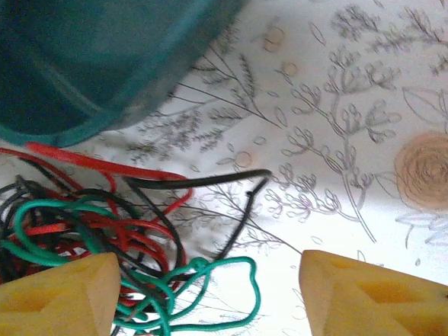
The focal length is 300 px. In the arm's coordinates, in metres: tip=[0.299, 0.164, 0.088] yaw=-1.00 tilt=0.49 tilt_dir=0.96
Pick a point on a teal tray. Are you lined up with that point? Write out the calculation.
Teal tray: at (72, 53)
Going straight down, the gripper lands at: (235, 217)
Error right in the picture ≈ -0.097 m
Error up in the picture ≈ 0.099 m
Picture right, in the arm's axes = (cos(yaw), sin(yaw)) = (cos(-1.00), sin(-1.00)) = (0.540, -0.841)
Picture up, in the arm's axes = (-sin(yaw), cos(yaw)) = (0.841, 0.540)
Move = error right · picture right + error up · picture up = -0.097 · (0.540, -0.841) + 0.099 · (0.841, 0.540) = (0.031, 0.135) m
Target = tip + move = (0.299, 0.164) + (0.031, 0.135) = (0.330, 0.299) m
Length of the move = √(0.031² + 0.135²) = 0.139 m
Lined up (within 0.02 m)? 0.139 ≥ 0.02, so no
